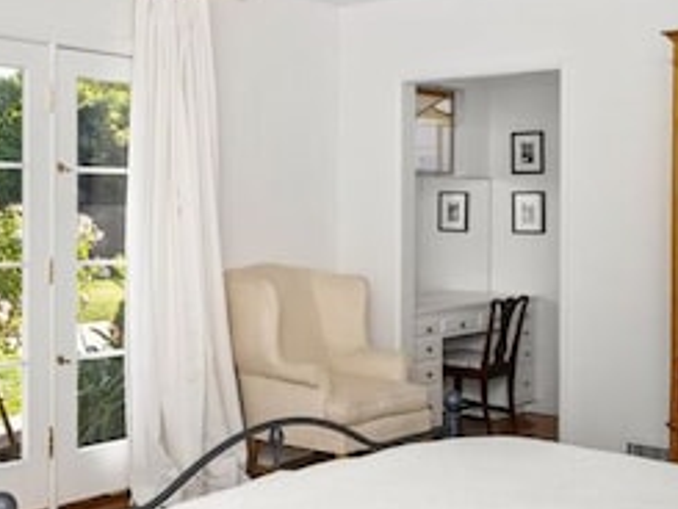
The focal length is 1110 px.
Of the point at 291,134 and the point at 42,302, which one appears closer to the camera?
the point at 42,302

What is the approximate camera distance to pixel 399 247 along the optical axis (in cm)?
591

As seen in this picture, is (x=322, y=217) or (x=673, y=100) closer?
(x=673, y=100)

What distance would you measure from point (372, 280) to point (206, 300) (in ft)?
4.12

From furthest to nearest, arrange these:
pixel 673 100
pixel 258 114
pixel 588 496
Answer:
pixel 258 114
pixel 673 100
pixel 588 496

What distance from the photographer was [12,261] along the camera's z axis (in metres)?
4.40

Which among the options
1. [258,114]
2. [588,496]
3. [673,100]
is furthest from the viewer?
[258,114]

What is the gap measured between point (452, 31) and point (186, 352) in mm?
2109

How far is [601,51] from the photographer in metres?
5.13

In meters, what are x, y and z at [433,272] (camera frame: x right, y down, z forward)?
(0.62, 0.12, 7.63)

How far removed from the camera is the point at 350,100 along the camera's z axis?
19.9 ft

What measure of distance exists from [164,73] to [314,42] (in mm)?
1262

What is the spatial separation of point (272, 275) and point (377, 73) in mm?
1276

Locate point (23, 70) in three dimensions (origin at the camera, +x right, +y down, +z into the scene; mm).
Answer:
(-1286, -750, 4397)

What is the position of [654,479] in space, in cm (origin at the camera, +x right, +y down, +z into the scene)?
(72, 52, 267)

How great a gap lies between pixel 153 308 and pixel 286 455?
3.93 ft

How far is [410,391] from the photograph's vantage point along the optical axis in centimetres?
513

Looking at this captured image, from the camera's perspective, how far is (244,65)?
5457 mm

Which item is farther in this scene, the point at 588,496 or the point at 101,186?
the point at 101,186

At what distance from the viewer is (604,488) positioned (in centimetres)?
258

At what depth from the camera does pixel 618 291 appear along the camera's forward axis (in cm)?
510

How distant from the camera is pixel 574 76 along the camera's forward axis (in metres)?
5.22

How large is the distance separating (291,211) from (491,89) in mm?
2230
